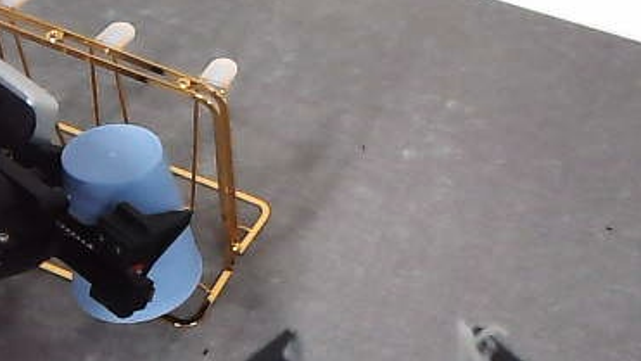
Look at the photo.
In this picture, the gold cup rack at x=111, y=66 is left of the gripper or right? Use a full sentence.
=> To line up with the gold cup rack at x=111, y=66, the gripper must shift left.
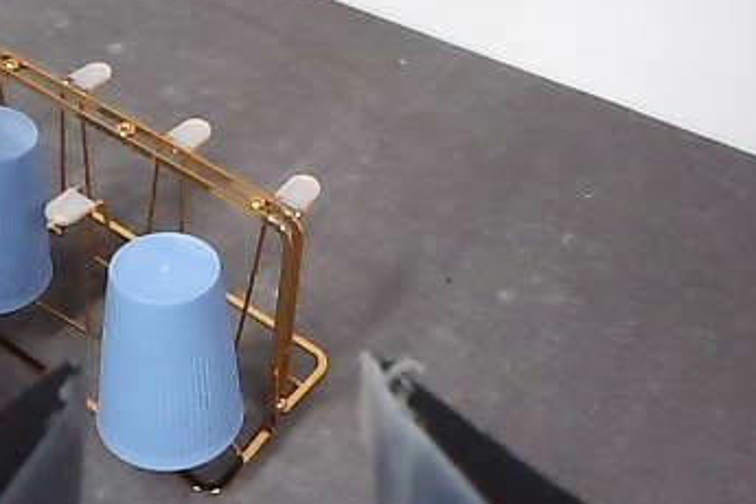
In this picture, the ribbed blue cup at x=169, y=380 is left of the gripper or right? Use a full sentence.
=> To line up with the ribbed blue cup at x=169, y=380, the gripper must shift left.
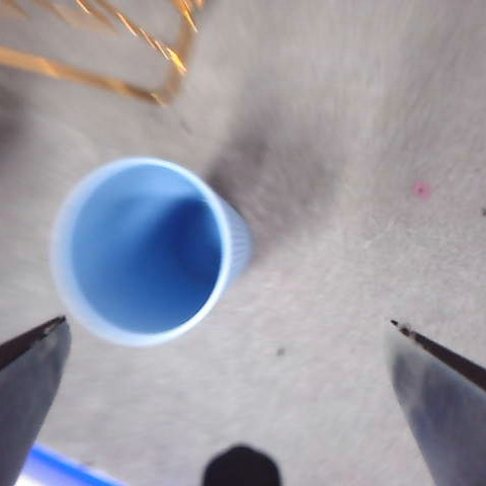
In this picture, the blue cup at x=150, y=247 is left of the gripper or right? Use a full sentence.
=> To line up with the blue cup at x=150, y=247, the gripper must shift left.
